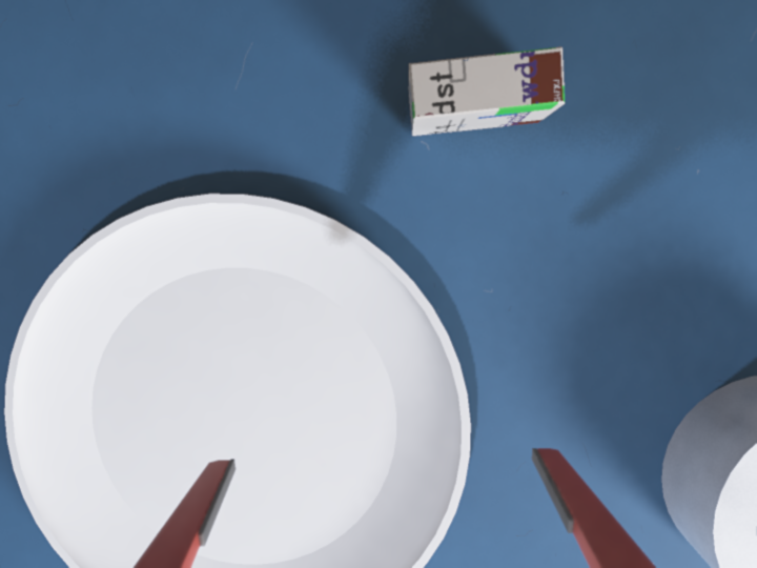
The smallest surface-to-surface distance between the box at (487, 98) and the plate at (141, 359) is 5.7 cm.
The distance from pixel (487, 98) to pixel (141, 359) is 22.7 cm.
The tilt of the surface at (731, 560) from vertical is 90 degrees.
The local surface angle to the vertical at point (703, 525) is 0 degrees.
